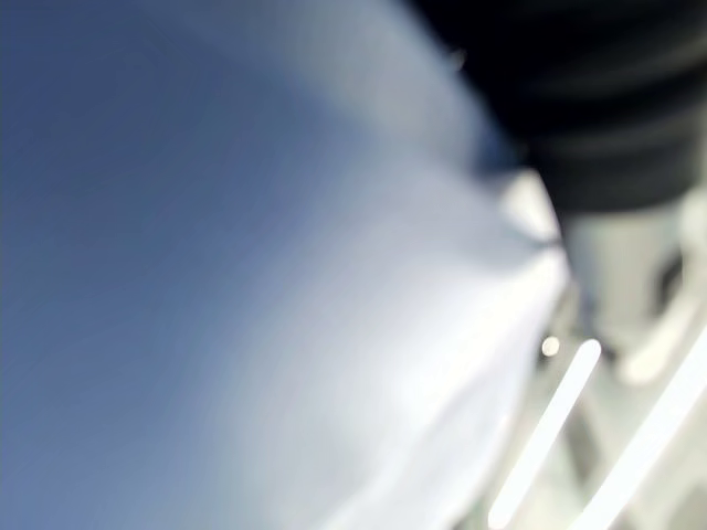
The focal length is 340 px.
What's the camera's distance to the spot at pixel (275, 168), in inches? 2.7 inches
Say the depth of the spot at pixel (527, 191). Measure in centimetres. 10.5 centimetres
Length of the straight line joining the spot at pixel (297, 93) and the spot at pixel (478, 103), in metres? 0.055 metres
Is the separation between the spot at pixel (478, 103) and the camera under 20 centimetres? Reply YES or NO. YES
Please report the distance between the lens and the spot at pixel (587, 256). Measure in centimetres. 11.1 centimetres
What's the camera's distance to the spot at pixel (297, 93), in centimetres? 6.6 centimetres
